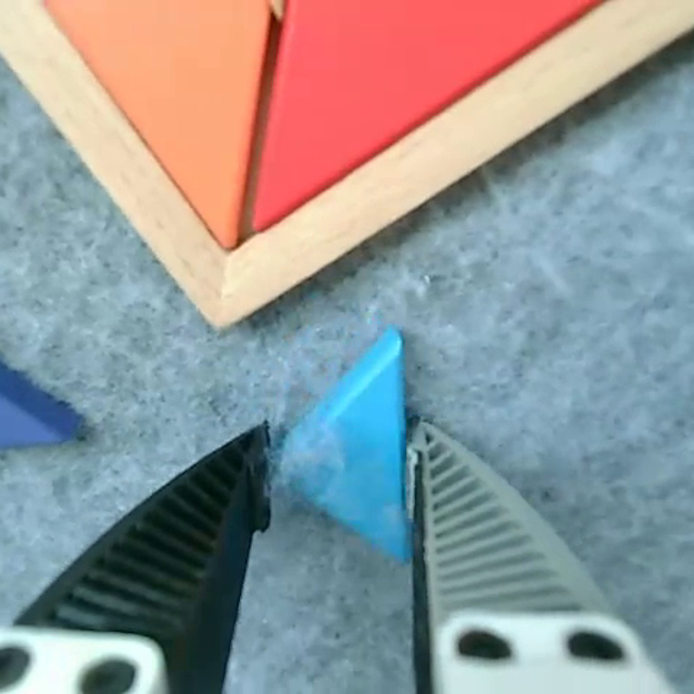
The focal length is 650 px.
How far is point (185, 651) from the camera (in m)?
0.078
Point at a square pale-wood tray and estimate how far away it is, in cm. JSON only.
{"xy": [328, 217], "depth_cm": 9.8}
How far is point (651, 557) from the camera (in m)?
0.128
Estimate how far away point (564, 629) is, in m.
0.075
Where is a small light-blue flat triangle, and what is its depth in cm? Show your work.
Pixel: (350, 463)
Edge pixels: (280, 447), (404, 443)
Span in pixels = √((404 - 280)² + (447 - 443)²) = 124 px
Physical span ≈ 2.3 cm
Distance = focal length · physical span / span in pixels = 650 · 2.3 / 124 = 12.1 cm
